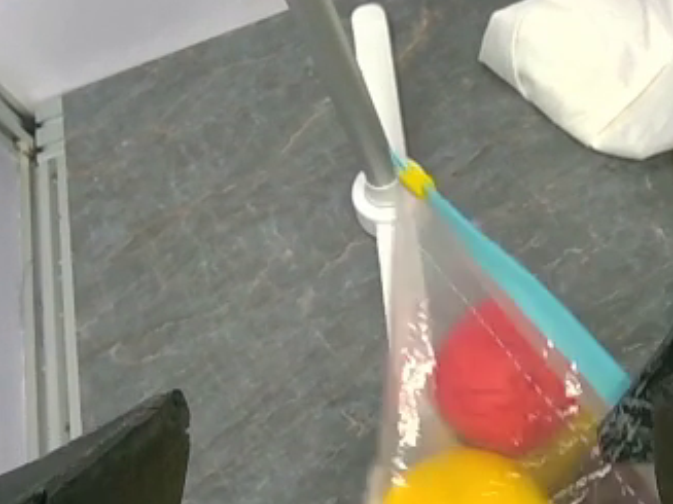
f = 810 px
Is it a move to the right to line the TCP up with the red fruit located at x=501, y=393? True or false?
True
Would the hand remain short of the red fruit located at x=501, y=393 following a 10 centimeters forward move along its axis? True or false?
False
